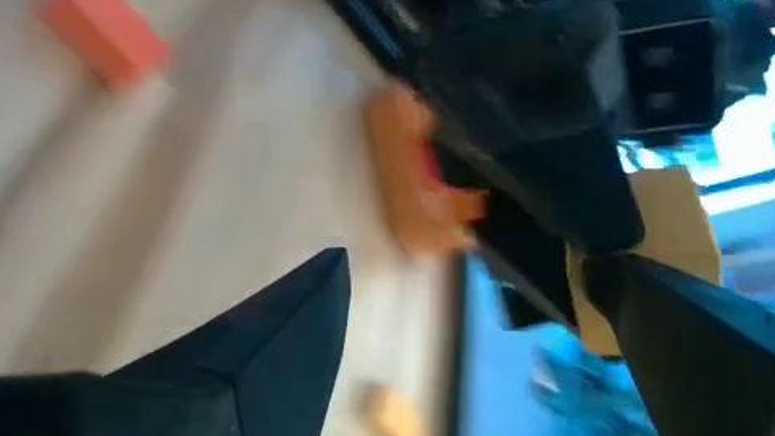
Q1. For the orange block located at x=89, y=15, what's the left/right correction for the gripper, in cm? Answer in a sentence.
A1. The lateral shift required before the jaws line up with the orange block located at x=89, y=15 is 19.5cm left.

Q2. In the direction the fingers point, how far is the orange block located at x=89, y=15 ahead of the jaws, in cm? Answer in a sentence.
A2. The fingertips would draw even with the orange block located at x=89, y=15 after a forward move of 19.4cm.

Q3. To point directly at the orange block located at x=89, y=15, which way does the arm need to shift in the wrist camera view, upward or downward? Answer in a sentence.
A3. In the wrist camera frame, the gripper points at the orange block located at x=89, y=15 by going up.

